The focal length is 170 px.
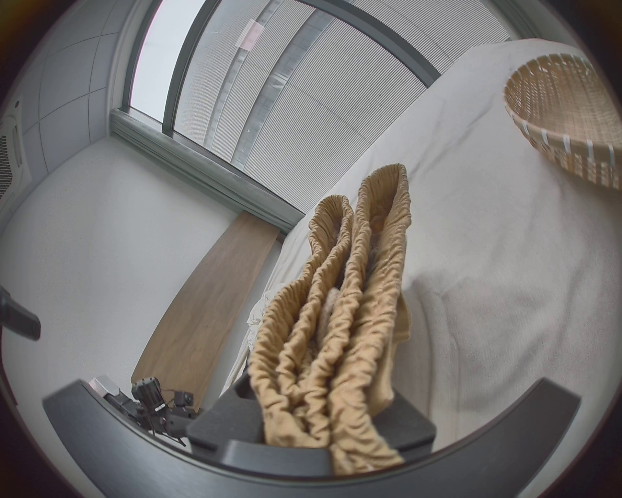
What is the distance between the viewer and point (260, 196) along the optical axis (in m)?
1.31

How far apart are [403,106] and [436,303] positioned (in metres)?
1.20

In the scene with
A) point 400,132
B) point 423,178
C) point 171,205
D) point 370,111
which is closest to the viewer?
point 423,178

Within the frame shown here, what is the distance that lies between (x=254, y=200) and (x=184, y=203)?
0.60m

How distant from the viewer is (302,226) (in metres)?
1.21

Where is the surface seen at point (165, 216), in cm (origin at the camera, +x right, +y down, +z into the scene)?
(-110.3, -25.2, 102.0)

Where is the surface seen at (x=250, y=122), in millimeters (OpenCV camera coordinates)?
(-445, -956, 1038)

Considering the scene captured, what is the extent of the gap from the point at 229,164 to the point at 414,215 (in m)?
1.52

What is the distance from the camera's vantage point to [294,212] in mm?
1433

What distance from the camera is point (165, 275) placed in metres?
0.85

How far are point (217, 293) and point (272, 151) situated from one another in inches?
43.20

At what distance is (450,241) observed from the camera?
204 millimetres

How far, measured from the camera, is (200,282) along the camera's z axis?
37.28 inches

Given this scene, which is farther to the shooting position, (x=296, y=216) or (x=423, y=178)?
(x=296, y=216)

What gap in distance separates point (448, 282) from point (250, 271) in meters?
1.17

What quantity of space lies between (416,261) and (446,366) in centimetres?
16.2

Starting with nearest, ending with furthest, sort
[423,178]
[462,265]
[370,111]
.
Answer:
[462,265] < [423,178] < [370,111]

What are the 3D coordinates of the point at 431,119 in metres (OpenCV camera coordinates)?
(0.412, -0.440, 0.398)

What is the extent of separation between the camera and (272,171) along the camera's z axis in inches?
50.42

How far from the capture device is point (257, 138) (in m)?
1.12

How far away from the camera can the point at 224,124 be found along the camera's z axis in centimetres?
106.7

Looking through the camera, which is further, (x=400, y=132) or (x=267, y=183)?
(x=267, y=183)
